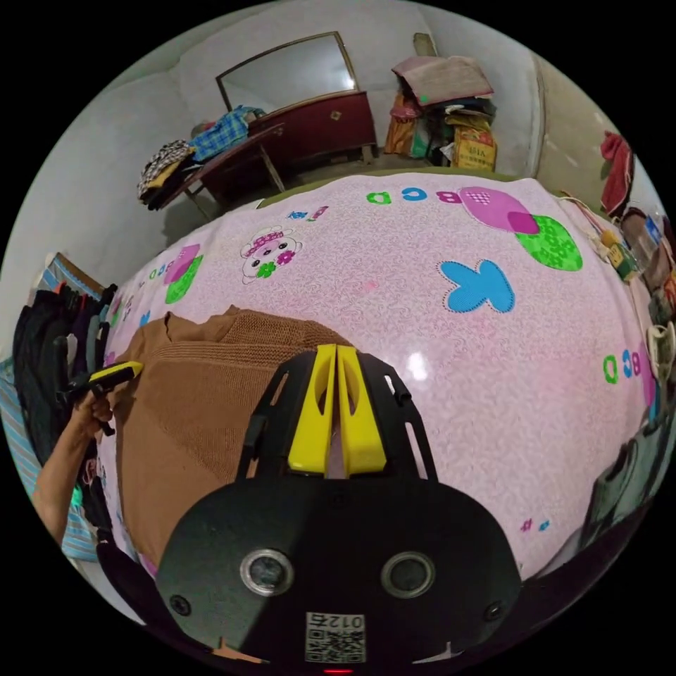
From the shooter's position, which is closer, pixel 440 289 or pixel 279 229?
pixel 440 289

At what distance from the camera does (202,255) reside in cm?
33.1

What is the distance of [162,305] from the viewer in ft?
1.057

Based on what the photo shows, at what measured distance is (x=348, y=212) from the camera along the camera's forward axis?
24.9 centimetres

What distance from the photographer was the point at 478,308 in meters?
0.156

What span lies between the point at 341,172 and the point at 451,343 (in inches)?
89.73

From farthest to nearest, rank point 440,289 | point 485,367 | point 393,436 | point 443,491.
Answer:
point 440,289
point 485,367
point 393,436
point 443,491

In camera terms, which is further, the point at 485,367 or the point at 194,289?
the point at 194,289

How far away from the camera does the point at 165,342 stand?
0.825ft

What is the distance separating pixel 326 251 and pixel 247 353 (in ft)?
0.500

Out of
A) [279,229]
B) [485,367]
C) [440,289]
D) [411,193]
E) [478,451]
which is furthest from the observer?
[279,229]

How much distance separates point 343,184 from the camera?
0.278m

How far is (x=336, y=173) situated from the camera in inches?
63.35

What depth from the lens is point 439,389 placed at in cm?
14.3

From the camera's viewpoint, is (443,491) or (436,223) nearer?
(443,491)

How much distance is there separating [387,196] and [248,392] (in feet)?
1.052

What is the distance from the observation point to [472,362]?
14.2cm

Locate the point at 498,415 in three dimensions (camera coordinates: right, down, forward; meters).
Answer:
(0.131, 0.056, 0.121)

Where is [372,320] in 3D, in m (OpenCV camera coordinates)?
(0.035, -0.023, 0.181)

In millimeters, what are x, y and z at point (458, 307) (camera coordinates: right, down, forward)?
(115, -35, 162)

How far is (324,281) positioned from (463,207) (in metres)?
0.228

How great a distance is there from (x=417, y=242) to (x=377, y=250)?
0.048m

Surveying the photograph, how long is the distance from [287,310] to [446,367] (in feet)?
0.550
